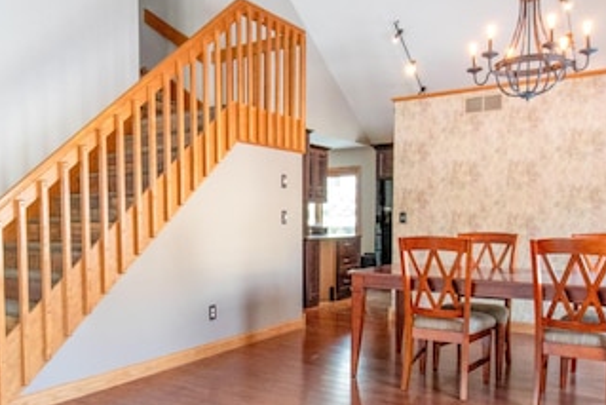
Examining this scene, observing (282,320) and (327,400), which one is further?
(282,320)

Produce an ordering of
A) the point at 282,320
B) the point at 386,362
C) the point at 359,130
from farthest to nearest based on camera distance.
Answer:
1. the point at 359,130
2. the point at 282,320
3. the point at 386,362

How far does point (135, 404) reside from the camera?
3411 millimetres

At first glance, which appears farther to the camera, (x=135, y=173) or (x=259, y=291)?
(x=259, y=291)

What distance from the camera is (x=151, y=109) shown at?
412 cm

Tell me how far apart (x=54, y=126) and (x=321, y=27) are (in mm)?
4174

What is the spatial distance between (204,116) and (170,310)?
156cm

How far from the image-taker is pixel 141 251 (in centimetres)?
403

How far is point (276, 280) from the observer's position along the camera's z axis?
5665 millimetres

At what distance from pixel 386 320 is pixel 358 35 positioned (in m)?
3.55

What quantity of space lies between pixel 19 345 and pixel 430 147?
471 centimetres

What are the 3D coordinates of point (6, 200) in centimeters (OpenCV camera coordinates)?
(-159, -1, 304)

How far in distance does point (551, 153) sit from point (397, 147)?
1489mm

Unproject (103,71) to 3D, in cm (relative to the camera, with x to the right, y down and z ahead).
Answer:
(-177, -115, 522)

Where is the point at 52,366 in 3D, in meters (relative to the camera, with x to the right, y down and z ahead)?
(-1.51, 0.98, 3.37)

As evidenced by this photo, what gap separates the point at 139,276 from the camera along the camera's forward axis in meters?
4.03

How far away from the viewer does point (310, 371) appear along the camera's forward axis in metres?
4.32

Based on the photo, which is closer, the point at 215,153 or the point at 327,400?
the point at 327,400

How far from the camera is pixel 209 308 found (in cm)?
474

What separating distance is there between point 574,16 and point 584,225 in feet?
7.08

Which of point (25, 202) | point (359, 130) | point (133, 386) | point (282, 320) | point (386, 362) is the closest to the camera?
point (25, 202)

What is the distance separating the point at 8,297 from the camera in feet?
11.9

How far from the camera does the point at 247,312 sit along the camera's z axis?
206 inches
